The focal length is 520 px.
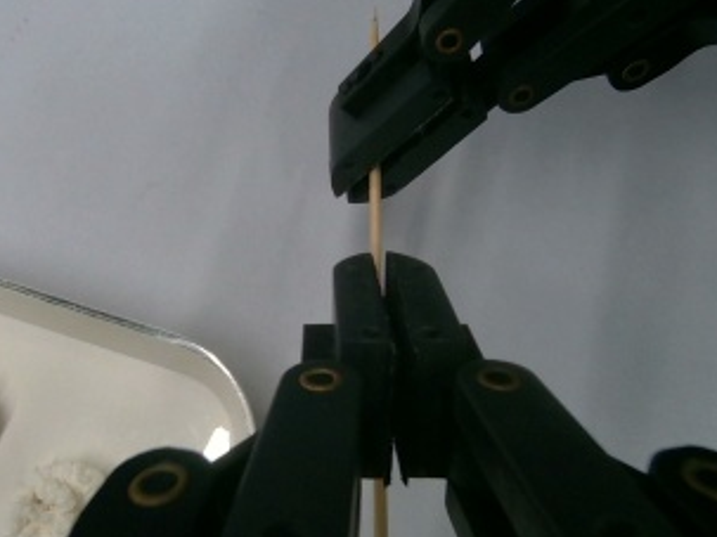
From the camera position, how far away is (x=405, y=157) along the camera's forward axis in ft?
0.40

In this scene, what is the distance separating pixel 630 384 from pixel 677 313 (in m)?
0.03

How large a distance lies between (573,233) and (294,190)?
8.9cm

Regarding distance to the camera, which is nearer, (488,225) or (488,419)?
(488,419)

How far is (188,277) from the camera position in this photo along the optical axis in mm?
158

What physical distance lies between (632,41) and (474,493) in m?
0.09

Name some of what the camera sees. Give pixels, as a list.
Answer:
- skewer (375, 209)

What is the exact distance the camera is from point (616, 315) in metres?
0.15

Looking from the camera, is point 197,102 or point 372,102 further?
point 197,102

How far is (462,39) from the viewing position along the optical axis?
0.337 feet

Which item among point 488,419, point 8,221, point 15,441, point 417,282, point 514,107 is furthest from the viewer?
point 8,221

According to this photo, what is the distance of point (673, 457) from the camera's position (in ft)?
0.20

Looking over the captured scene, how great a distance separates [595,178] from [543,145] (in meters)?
0.02

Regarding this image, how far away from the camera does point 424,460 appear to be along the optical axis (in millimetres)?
77

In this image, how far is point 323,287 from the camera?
15.7 cm

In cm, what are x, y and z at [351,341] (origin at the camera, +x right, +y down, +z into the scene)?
(-0.1, 1.1, 7.7)

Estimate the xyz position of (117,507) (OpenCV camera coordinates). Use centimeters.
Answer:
(-2.5, 2.5, 5.2)

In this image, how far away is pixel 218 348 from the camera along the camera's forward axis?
15.1 centimetres
